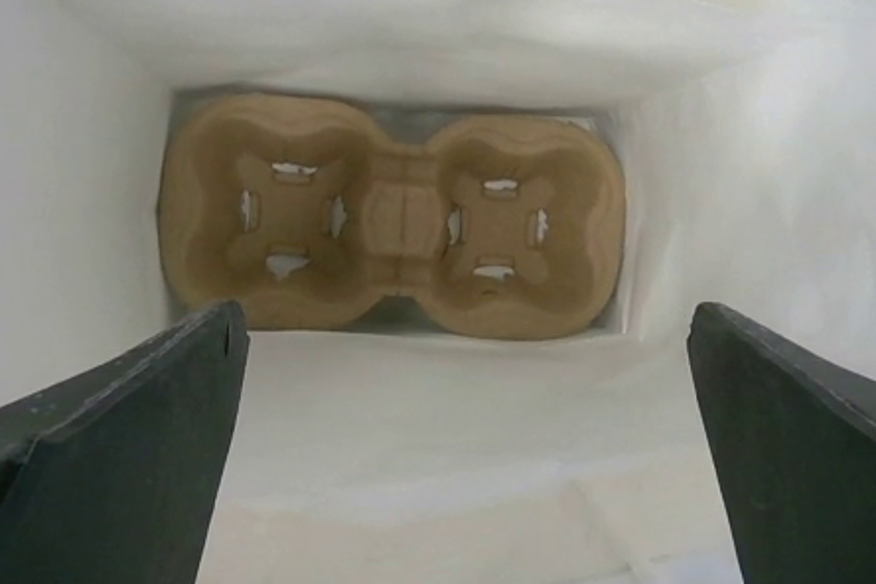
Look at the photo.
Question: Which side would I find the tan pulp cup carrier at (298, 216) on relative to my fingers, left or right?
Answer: left

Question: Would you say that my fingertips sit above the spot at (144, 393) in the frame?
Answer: yes

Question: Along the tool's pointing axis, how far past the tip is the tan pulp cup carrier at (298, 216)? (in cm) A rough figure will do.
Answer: 17

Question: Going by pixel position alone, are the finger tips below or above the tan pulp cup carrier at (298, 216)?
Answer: below

